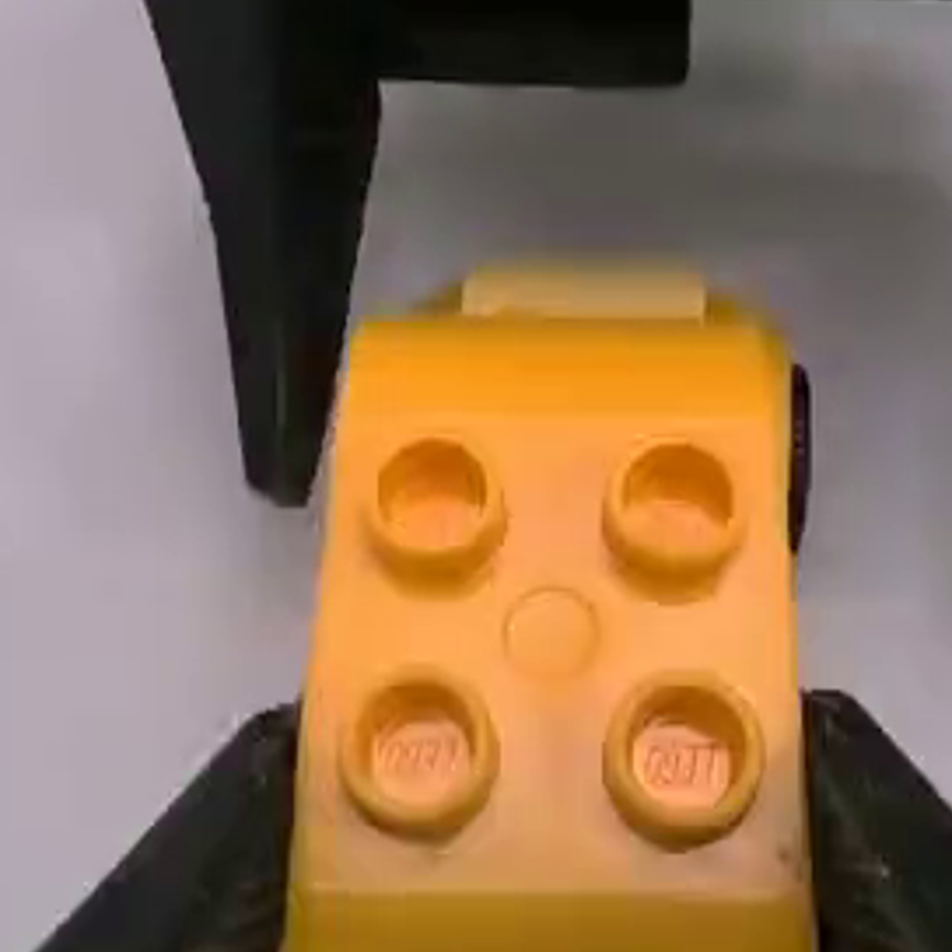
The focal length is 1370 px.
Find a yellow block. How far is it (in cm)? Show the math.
Location: (554, 950)
Opposite edges: (302, 687), (799, 687)
Apparent size = 799 - 302 = 497 px
Physical size: about 3.1 cm
Distance = focal length * physical size / apparent size = 1370 * 3.1 / 497 = 8.5 cm
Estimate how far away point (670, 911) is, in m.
0.08
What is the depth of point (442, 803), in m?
0.08
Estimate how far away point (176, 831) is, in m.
0.07
